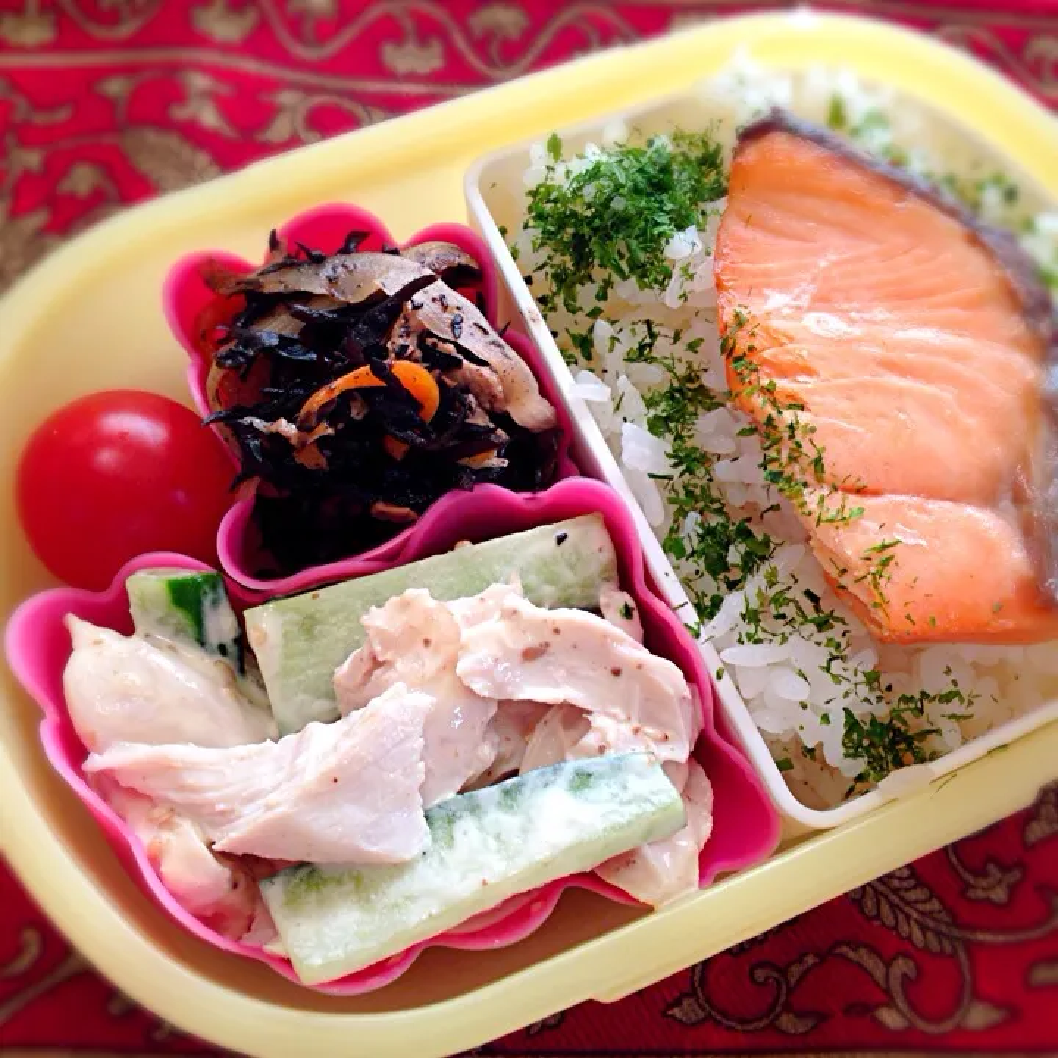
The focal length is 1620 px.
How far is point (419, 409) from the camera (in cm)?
20.6
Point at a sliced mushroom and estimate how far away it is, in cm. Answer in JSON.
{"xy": [328, 278], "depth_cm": 21.4}
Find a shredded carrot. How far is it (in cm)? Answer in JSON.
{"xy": [373, 381], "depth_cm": 20.5}
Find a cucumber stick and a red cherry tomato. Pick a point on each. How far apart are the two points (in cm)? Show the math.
Cucumber stick: pixel (470, 860), depth ≈ 19.0 cm
Red cherry tomato: pixel (121, 485), depth ≈ 21.4 cm
Difference in the image plane ≈ 6.5 cm
Depth difference = 21.4 − 19.0 = 2.4 cm
Total distance = √(difference in the image plane² + depth difference²) = √(6.5² + 2.4²) = 6.9 cm
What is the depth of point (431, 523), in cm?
20.8
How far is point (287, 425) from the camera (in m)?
0.206
